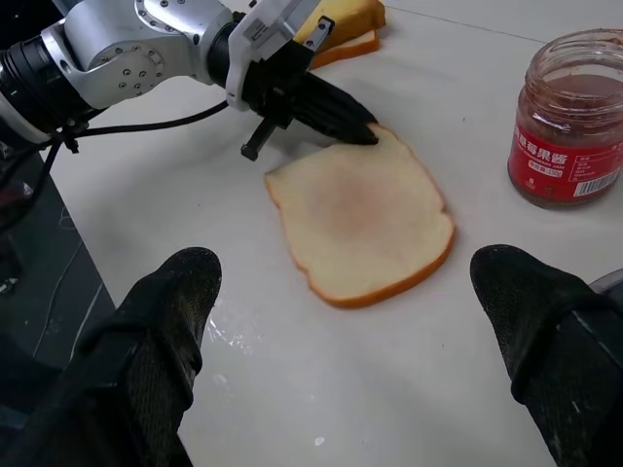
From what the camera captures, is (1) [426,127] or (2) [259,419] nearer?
(2) [259,419]

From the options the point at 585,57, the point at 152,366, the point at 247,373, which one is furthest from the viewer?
the point at 247,373

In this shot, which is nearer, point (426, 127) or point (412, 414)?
point (412, 414)

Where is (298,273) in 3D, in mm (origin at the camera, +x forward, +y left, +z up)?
(256, 7, -26)

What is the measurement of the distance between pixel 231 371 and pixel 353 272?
0.095 meters

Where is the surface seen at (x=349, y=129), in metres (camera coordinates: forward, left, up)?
(0.282, -0.030, 0.077)

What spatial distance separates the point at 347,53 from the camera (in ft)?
1.195

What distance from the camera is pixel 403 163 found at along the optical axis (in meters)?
0.263

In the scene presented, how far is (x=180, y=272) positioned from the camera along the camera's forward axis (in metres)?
0.084

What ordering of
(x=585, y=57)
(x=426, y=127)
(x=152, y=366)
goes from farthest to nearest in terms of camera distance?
(x=426, y=127) → (x=585, y=57) → (x=152, y=366)

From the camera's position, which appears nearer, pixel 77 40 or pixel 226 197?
pixel 77 40

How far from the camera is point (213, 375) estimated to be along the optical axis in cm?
23.6

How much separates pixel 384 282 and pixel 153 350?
17.1 centimetres

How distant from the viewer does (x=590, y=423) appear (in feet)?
0.200

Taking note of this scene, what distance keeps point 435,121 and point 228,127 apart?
0.186 metres

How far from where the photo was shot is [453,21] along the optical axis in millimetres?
351

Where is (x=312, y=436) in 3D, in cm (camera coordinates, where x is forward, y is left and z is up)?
(20.2, -0.2, -10.6)

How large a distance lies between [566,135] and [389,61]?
0.200 metres

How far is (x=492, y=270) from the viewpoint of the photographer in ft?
0.302

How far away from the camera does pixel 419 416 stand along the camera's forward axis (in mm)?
192

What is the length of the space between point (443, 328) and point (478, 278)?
12.1cm

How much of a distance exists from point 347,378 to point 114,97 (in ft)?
0.803

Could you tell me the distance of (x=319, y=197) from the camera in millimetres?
271
